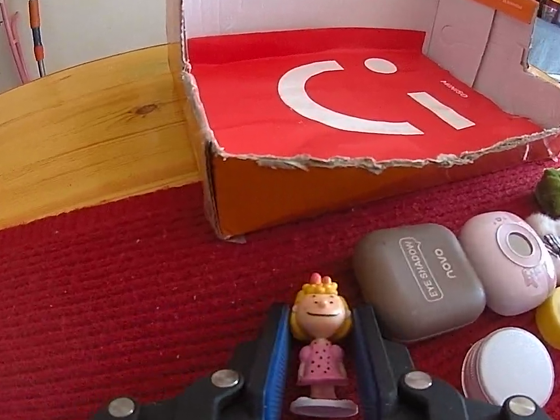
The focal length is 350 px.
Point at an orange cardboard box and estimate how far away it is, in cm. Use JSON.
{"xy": [337, 80], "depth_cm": 27.2}
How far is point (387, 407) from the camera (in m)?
0.068
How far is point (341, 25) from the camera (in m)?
0.298
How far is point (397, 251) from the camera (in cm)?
13.2
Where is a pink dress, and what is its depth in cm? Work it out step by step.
Position in the image: (321, 359)
Endpoints: (300, 363), (343, 362)
Size in the image = √((343 - 300)² + (363 - 362)²) = 43 px
Physical size ≈ 1.3 cm
Depth = focal length × physical size / size in the image = 350 × 1.3 / 43 = 10.6 cm
